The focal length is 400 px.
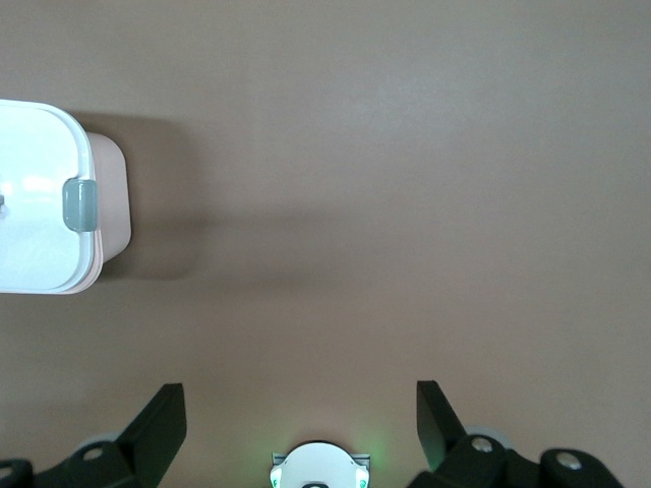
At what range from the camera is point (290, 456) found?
73.6 cm

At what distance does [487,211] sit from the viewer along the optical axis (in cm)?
62.9

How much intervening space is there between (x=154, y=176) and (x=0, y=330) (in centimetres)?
41.8

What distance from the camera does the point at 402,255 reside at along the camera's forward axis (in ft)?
2.13

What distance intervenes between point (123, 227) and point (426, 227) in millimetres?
480

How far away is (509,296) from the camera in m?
0.66

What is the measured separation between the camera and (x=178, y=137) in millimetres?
616

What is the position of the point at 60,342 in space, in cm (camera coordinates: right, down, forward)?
(-48.7, 17.6, 70.9)

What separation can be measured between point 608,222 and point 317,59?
526 millimetres

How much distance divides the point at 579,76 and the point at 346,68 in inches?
13.59

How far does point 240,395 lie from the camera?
0.72 meters

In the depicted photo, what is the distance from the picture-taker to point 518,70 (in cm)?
57.8

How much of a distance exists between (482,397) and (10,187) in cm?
78.9

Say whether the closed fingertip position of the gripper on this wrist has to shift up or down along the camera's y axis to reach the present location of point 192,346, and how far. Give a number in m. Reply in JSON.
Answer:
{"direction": "down", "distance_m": 0.121}

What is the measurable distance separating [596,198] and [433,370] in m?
0.39

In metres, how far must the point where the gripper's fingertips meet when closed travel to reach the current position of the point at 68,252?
0.47

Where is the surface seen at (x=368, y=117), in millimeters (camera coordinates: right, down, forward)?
(62, -196, 600)

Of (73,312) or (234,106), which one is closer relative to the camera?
(234,106)

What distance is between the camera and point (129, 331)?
27.57 inches

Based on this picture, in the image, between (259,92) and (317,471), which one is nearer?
(259,92)

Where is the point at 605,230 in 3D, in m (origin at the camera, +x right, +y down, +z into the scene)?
(0.449, -0.025, 0.630)

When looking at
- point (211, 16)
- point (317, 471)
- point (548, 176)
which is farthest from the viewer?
point (317, 471)

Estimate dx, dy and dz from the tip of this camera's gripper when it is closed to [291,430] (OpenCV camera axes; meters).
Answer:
(-0.058, 0.289, 0.575)

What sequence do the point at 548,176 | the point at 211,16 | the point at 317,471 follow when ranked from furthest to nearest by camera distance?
1. the point at 317,471
2. the point at 548,176
3. the point at 211,16

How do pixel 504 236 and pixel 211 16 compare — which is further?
pixel 504 236

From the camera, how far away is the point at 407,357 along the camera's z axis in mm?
695

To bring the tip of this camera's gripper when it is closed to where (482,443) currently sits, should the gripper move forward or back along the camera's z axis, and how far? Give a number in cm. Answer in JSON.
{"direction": "back", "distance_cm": 6.1}
